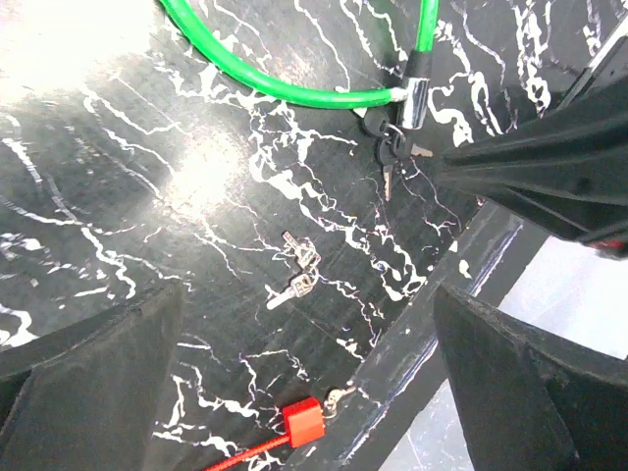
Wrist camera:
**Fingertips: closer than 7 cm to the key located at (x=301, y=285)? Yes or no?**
No.

